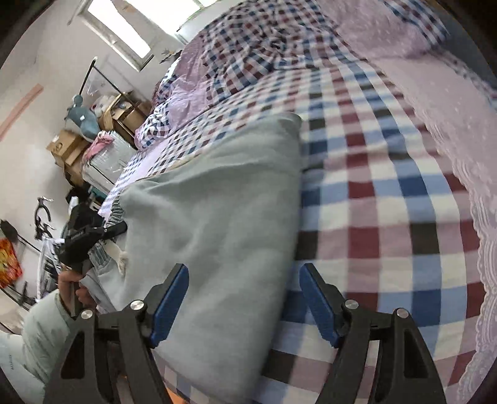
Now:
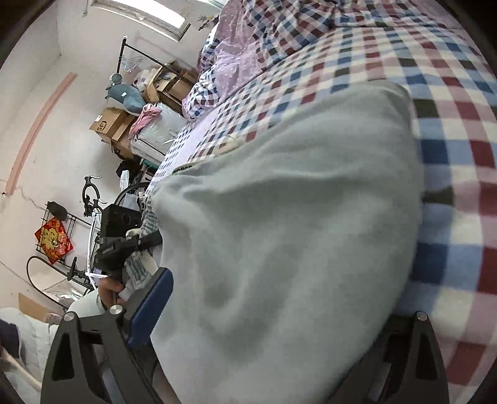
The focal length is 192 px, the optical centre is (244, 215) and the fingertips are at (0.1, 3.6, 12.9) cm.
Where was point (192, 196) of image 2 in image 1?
[155, 191]
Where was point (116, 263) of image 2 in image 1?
[78, 256]
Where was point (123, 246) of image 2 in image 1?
[92, 231]
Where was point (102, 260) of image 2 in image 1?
[69, 248]
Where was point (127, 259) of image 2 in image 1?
[91, 248]
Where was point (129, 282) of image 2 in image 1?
[90, 271]
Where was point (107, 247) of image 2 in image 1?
[77, 233]
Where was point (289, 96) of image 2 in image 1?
[226, 127]
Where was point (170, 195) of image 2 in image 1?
[138, 191]
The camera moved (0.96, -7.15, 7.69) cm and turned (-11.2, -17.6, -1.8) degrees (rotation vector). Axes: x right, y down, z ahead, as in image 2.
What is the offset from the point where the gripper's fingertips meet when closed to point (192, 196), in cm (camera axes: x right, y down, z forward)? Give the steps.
In image 1: (155, 191)
Lens distortion: small
Without the rotation = (155, 191) rotated by (11.2, 17.6, 1.8) degrees = (219, 153)
Shift in y = 153 - 196 = -43 px
Pixels from centre = 153 - 215 = -62 px
Depth = (focal length × move down - pixels from centre × move ahead) / shift = (192 × (-7.15) - (-62) × 7.69) / (-43) = (-1372.8 - (-476.78)) / (-43) = -896.02 / (-43) = 20.8 cm
Right of the camera ≈ -5.9 cm
Down from the camera ≈ -2.1 cm
From the fingertips = (right, down, depth) - fingertips = (-5.9, -2.1, 20.8) - (0.1, 3.6, 12.9) = (-6.0, -5.7, 7.9) cm
Between the fingers? no
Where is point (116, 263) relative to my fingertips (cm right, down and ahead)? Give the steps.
In image 1: (78, 256)
Lens distortion: significant, but it mostly cancels in the depth
Without the rotation = (78, 256) rotated by (11.2, 17.6, 1.8) degrees = (163, 210)
Shift in y = 210 - 263 = -53 px
Pixels from centre = 210 - 215 = -5 px
Depth = (focal length × move down - pixels from centre × move ahead) / shift = (192 × (-7.15) - (-5) × 7.69) / (-53) = (-1372.8 - (-38.45)) / (-53) = -1334.35 / (-53) = 25.2 cm
Right of the camera ≈ -20.6 cm
Down from the camera ≈ 7.6 cm
From the fingertips = (right, down, depth) - fingertips = (-20.6, 7.6, 25.2) - (0.1, 3.6, 12.9) = (-20.7, 4.0, 12.3) cm
Between the fingers? no
